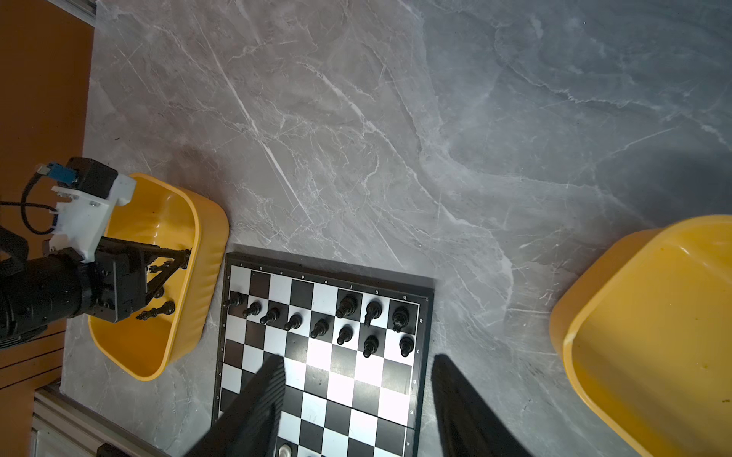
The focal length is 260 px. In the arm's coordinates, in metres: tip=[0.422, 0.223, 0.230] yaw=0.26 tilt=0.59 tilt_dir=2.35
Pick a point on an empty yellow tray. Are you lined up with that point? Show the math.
Empty yellow tray: pixel (570, 340)
Going straight down, the gripper lands at: (413, 274)
Offset right in the picture ≈ 0.125 m
Offset up in the picture ≈ -0.033 m
Picture right, in the arm's axes = (cos(yaw), sin(yaw)) = (cos(0.26), sin(0.26)) = (0.966, 0.257)
Picture up, in the arm's axes = (-sin(yaw), cos(yaw)) = (-0.257, 0.966)
Move = offset right × picture right + offset up × picture up = 0.125 × (0.966, 0.257) + (-0.033) × (-0.257, 0.966) = (0.129, 0.000) m
Goal = tip + move = (0.422, 0.223) + (0.129, 0.000) = (0.551, 0.223) m
Length of the move = √(0.129² + 0.000²) = 0.129 m
Lined up (within 0.02 m)? 0.129 ≥ 0.02, so no
